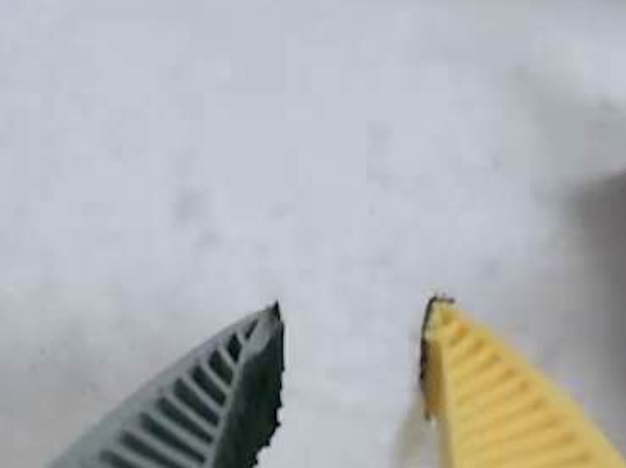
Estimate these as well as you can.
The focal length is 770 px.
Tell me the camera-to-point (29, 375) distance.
Around 20cm

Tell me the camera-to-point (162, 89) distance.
Around 25cm

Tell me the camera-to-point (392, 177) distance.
Around 25cm

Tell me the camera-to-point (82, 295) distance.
Around 21cm

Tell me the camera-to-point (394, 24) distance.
Around 30cm

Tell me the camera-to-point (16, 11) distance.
Around 26cm

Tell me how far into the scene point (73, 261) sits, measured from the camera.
Around 22cm

